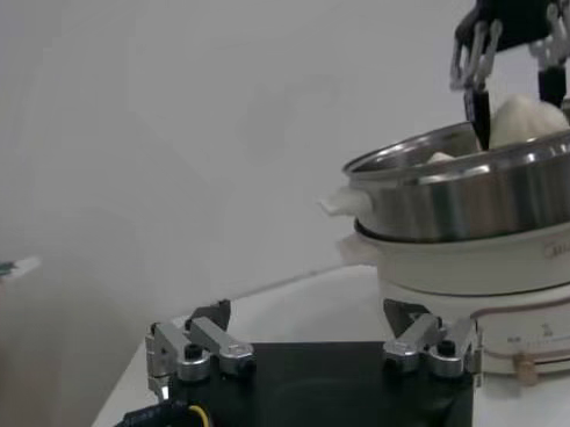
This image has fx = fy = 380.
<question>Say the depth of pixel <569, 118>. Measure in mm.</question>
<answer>452 mm</answer>
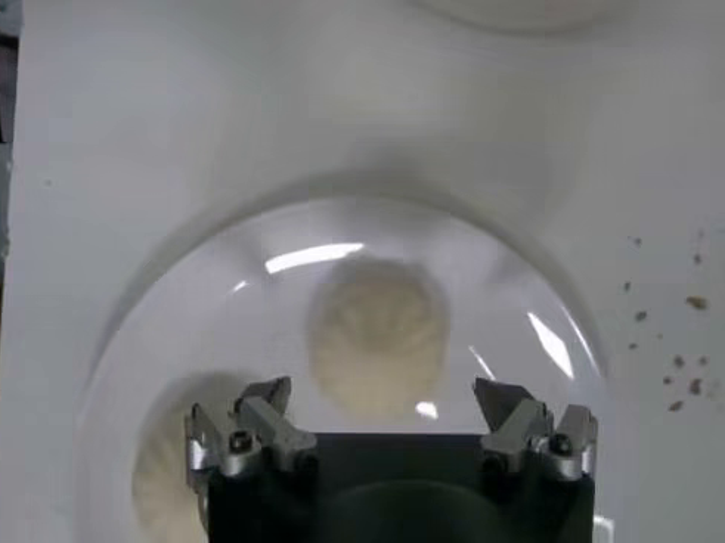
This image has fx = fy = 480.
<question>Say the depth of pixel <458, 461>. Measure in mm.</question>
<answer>150 mm</answer>
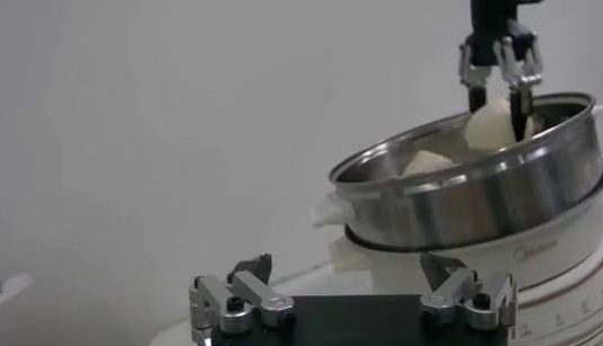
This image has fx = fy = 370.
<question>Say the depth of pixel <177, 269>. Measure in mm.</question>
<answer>743 mm</answer>
